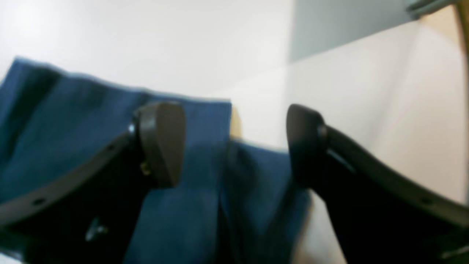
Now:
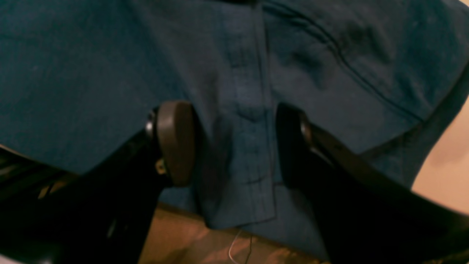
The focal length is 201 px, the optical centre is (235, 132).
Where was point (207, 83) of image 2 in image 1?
out of view
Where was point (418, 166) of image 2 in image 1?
out of view
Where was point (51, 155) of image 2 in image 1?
moved
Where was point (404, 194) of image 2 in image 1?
on the gripper
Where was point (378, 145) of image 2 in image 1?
out of view
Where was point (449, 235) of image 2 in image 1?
on the gripper
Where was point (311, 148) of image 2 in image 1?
on the gripper
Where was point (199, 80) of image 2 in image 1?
out of view
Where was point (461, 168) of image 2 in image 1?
out of view
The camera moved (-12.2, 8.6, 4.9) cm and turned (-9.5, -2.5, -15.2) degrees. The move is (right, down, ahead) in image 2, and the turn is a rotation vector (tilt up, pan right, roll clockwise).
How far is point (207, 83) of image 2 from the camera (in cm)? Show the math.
Match in image 1: out of view, so can't triangulate
Depth by eye ≈ 10.6 cm
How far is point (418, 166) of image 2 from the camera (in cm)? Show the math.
Match in image 1: out of view, so can't triangulate
Depth by eye ≈ 12.9 cm
